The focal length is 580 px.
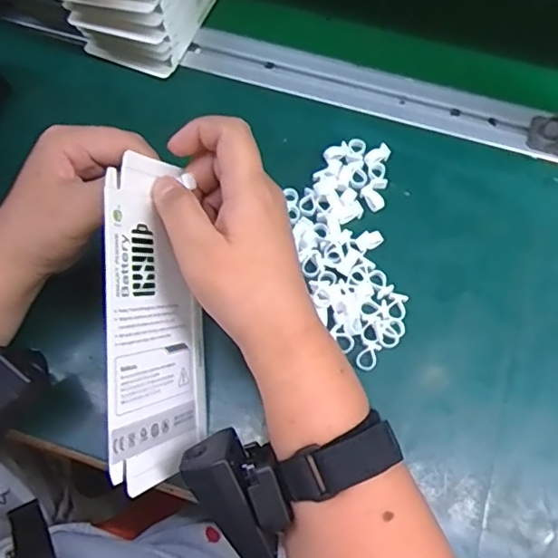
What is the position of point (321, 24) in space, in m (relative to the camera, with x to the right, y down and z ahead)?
(0.035, -0.213, 0.486)

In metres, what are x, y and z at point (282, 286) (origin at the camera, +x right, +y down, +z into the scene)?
(0.002, 0.004, 0.285)

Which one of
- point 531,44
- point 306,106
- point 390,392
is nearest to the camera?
point 390,392

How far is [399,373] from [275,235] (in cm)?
14.0

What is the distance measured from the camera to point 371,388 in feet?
1.21

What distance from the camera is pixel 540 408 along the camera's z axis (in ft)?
1.19

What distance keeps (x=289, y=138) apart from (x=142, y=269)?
18.6 centimetres

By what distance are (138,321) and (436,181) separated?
0.788 feet

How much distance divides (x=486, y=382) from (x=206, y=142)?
0.23m

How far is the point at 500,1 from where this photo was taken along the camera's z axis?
2.262ft

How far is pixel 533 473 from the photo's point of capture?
0.35m

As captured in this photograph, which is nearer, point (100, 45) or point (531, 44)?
point (100, 45)

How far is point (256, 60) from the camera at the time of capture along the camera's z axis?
472 millimetres

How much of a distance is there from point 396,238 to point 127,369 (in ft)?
0.69

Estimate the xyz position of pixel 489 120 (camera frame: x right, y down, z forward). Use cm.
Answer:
(16.5, -12.4, 45.3)

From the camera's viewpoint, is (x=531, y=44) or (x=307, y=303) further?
(x=531, y=44)

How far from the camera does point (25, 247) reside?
0.31 metres

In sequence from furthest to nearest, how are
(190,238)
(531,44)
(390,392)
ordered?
1. (531,44)
2. (390,392)
3. (190,238)

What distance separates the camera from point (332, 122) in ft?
1.45

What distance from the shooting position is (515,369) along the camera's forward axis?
0.37 m

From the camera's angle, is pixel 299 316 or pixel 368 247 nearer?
pixel 299 316

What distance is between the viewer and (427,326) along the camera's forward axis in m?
0.38

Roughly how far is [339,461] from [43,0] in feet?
1.29
